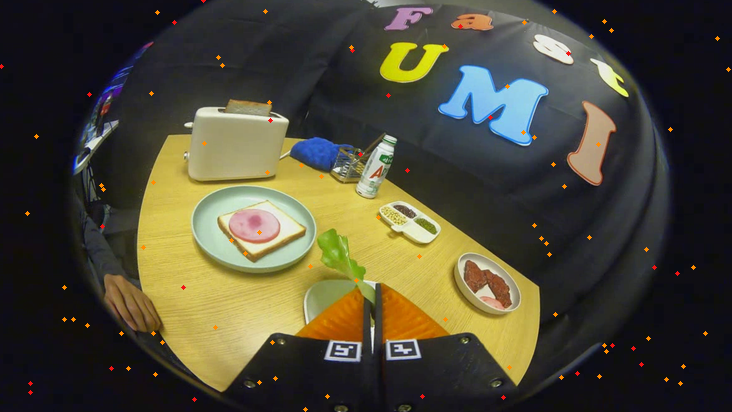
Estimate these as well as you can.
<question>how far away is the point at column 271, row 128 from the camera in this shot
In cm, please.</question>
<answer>About 38.7 centimeters.</answer>
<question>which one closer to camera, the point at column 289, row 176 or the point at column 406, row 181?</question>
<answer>The point at column 289, row 176.</answer>
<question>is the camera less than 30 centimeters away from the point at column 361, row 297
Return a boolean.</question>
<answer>True</answer>
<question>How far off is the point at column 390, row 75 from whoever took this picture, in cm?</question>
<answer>About 75.4 centimeters.</answer>
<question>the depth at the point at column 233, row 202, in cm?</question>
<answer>About 32.5 centimeters.</answer>
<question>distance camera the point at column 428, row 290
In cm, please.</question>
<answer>About 33.2 centimeters.</answer>
